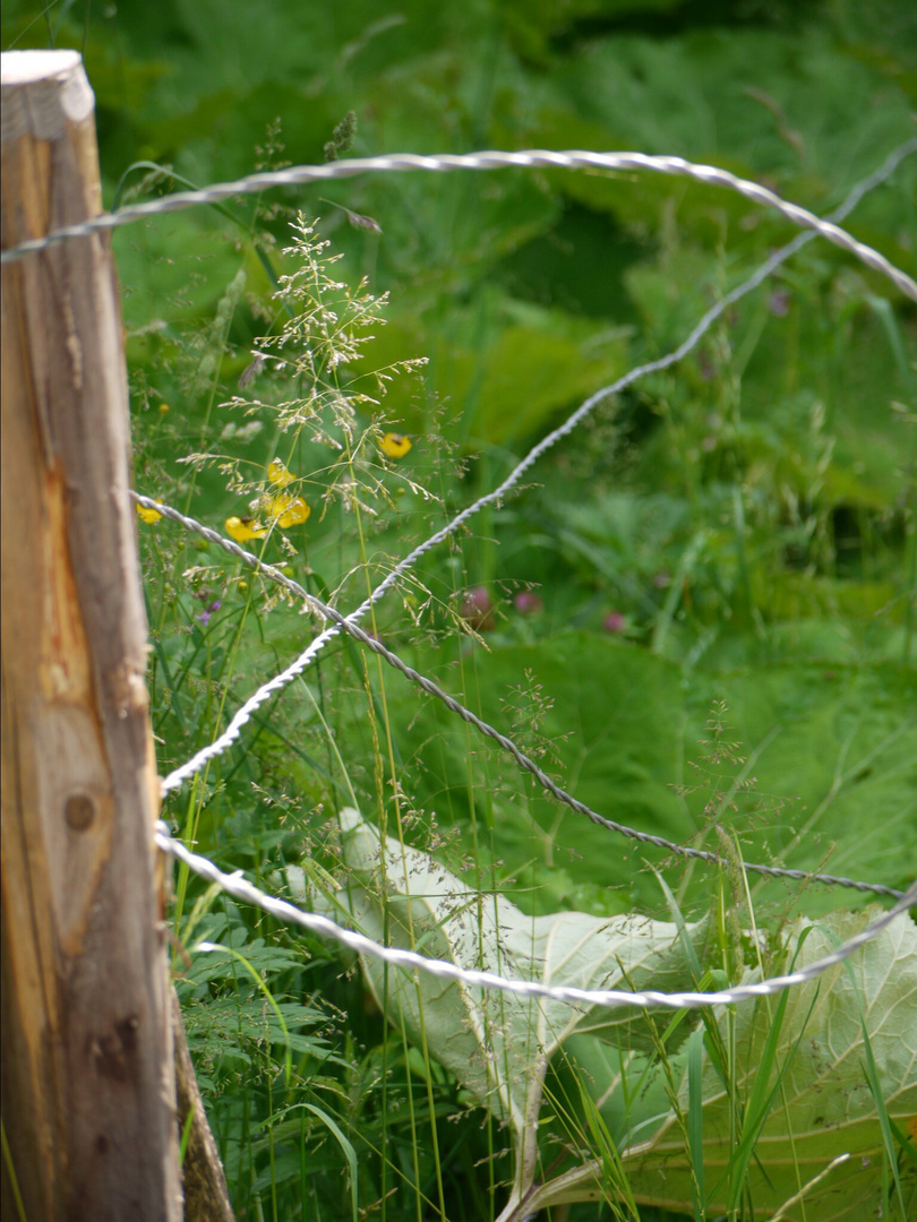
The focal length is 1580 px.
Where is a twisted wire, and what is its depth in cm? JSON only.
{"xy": [461, 713], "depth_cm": 92.1}
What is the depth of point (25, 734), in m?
0.724
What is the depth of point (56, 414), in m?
0.702
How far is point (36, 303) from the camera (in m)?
0.696
